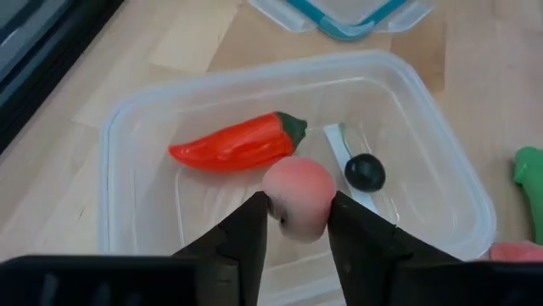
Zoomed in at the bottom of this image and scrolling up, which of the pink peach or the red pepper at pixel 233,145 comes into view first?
the pink peach

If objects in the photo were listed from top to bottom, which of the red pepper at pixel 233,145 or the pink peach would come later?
the pink peach

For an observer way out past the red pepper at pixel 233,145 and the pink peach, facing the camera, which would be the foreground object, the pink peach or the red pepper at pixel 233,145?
the red pepper

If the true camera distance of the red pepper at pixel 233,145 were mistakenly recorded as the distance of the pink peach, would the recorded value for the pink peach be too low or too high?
too high

